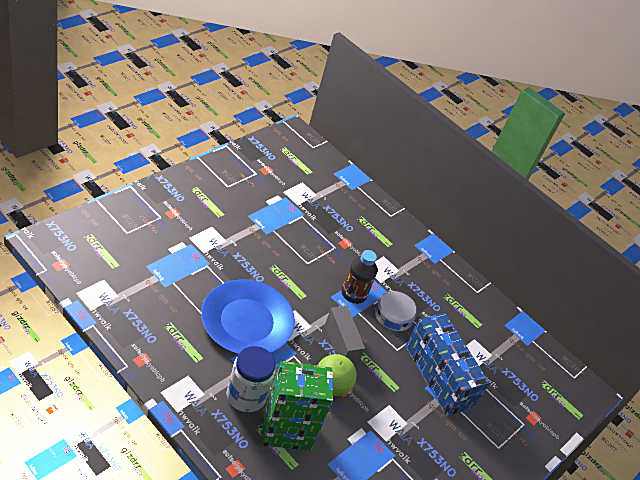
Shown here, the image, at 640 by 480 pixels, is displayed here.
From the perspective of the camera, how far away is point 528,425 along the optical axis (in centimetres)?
164.0

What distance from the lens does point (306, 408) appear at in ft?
4.563

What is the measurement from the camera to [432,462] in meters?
1.535

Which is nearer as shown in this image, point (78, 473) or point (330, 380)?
point (330, 380)

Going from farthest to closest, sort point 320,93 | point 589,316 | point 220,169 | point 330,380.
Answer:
point 320,93 → point 220,169 → point 589,316 → point 330,380

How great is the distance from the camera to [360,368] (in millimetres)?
1642

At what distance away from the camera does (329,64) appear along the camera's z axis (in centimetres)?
209.6

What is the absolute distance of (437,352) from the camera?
1599mm

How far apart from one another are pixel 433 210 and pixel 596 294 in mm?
446

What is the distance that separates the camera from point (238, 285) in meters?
1.697

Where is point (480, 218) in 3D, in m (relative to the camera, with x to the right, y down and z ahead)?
(0.373, -0.050, 1.937)

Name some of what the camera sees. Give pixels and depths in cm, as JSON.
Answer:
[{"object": "box", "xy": [297, 405], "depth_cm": 138.4}]

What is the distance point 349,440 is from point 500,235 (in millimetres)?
650

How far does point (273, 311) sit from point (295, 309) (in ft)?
0.165

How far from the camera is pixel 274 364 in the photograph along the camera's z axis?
1.465 m

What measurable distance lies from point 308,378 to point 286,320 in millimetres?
287

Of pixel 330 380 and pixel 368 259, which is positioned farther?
pixel 368 259

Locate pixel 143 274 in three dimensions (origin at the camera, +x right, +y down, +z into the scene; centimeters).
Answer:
(-35.6, 7.0, 168.0)
